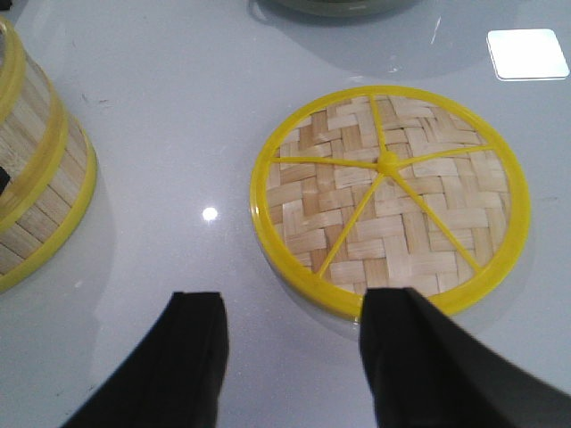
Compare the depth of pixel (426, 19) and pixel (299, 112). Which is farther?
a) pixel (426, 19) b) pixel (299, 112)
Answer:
a) pixel (426, 19)
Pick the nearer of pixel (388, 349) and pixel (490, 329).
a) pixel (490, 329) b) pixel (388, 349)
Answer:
b) pixel (388, 349)
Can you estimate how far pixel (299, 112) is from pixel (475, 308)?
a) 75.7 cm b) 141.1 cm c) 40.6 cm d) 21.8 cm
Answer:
d) 21.8 cm
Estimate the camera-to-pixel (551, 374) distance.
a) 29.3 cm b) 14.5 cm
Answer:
a) 29.3 cm
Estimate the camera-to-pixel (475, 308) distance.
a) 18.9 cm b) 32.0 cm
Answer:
b) 32.0 cm
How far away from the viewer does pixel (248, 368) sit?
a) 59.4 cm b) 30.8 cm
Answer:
b) 30.8 cm
